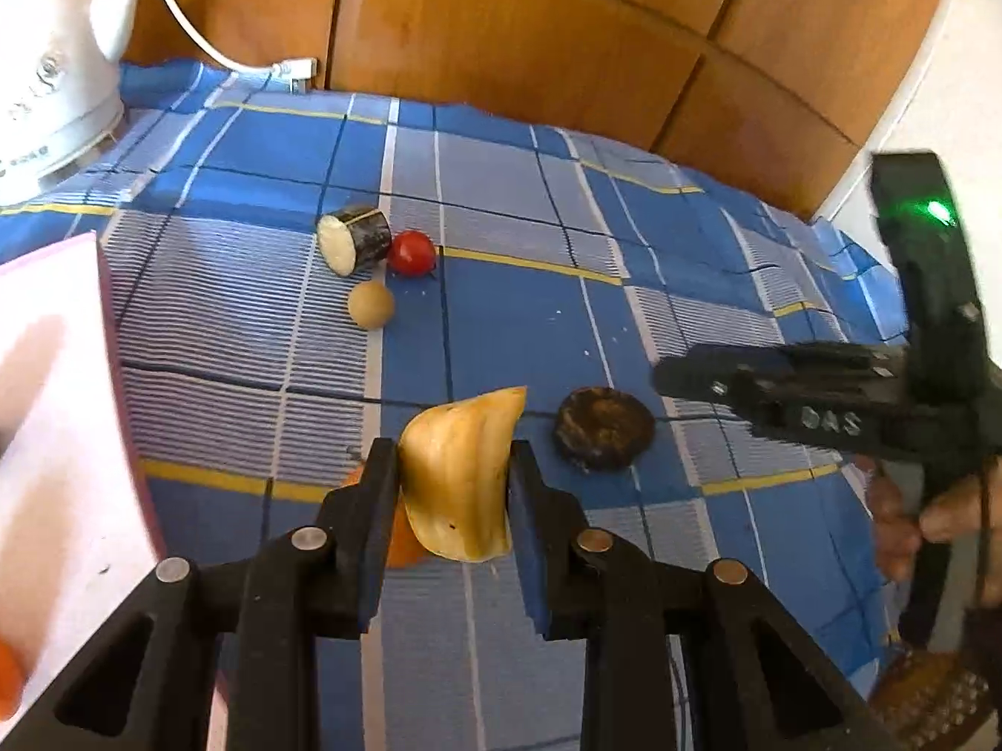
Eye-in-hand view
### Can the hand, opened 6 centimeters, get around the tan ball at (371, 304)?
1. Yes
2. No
1.

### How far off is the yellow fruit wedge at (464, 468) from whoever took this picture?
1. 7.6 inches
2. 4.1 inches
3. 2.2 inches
2.

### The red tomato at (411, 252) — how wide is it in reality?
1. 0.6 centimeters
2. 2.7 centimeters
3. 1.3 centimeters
2.

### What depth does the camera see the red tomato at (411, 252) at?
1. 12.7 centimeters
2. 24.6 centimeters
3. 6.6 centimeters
2.

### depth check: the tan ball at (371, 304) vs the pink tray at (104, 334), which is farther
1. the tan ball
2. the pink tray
1.

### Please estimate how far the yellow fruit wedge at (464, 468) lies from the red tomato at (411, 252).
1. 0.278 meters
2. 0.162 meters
2.

